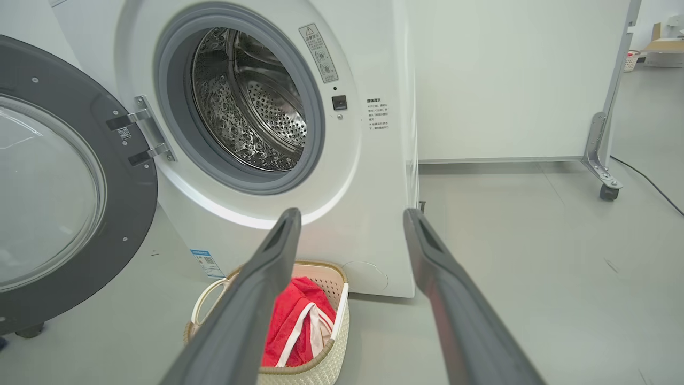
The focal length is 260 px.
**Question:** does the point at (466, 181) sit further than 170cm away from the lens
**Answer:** nope

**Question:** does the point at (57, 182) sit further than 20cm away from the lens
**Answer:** yep

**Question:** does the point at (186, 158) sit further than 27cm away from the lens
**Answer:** yep

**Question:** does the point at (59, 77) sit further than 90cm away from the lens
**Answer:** nope

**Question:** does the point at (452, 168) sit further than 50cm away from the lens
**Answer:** yep

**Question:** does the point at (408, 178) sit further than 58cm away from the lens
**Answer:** nope

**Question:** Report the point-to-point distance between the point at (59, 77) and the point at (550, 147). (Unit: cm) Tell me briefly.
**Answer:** A string stretched from the point at (59, 77) to the point at (550, 147) would measure 129.1cm.

